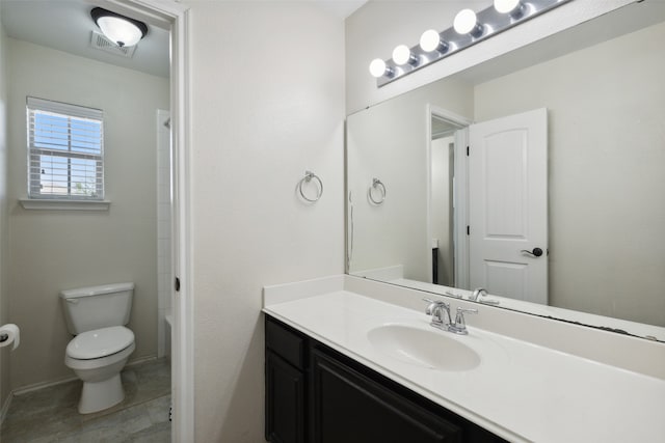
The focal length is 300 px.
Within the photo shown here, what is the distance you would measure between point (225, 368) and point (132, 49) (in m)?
2.23

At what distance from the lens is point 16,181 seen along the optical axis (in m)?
2.03

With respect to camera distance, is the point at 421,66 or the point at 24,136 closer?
the point at 421,66

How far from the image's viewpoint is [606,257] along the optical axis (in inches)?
37.1

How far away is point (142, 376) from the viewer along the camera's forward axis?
232 cm

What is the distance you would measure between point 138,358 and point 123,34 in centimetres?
239

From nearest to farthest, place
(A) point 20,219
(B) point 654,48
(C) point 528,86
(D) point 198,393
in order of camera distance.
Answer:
(B) point 654,48, (C) point 528,86, (D) point 198,393, (A) point 20,219

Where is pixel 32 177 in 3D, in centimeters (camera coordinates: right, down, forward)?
(-208, -30, 209)

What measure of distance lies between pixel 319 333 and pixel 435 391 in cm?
49

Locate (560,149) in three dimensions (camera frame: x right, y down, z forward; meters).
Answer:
(0.77, -0.24, 1.02)

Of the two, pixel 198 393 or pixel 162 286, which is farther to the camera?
pixel 162 286

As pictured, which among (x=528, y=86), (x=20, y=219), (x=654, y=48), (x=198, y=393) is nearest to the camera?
(x=654, y=48)

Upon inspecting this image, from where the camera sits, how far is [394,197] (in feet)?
5.21

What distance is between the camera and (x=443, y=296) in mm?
1315

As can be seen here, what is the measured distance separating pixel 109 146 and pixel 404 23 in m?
2.31

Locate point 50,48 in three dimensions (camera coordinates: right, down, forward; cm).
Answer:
(-198, -122, 212)

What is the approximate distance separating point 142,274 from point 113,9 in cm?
198

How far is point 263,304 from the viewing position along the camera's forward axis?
1.47 metres

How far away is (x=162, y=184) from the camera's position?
2562mm

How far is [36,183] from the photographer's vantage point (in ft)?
6.92

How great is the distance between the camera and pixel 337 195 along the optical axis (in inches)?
69.4

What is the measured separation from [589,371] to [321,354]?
813mm

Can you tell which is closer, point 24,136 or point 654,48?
point 654,48
